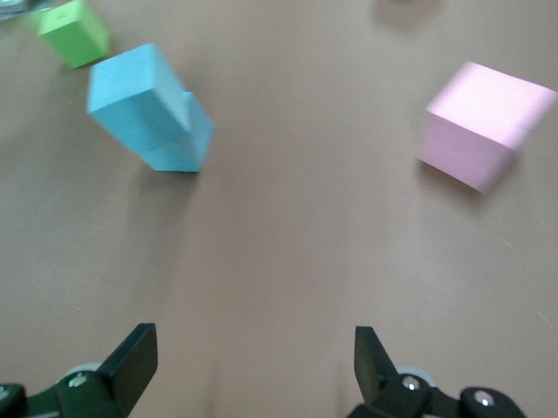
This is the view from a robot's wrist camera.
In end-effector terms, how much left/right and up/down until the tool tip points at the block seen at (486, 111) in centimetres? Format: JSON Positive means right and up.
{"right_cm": 16.5, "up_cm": 12.3}

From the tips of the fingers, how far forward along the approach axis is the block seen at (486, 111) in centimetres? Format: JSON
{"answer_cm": 9.9}

